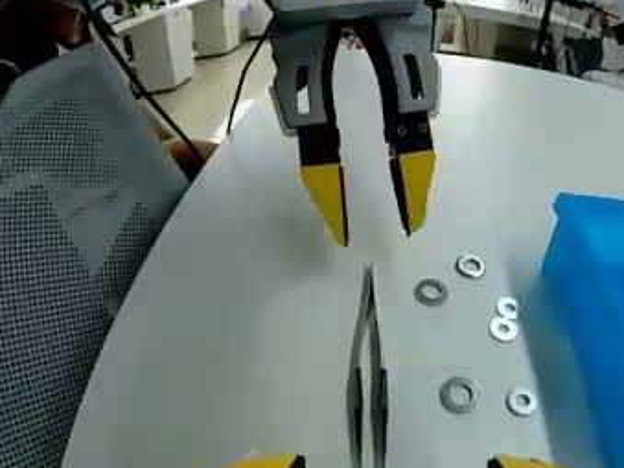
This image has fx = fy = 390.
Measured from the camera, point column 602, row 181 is 11.9 inches away.
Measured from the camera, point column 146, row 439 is 6.3 inches away.
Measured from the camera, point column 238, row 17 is 152.2 inches away.
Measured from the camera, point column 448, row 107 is 17.1 inches away.
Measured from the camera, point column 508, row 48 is 93.2 inches away.
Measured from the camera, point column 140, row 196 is 11.6 inches away.
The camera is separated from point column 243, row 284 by 9.2 inches.
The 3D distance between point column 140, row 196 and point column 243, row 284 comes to 5.2 inches.
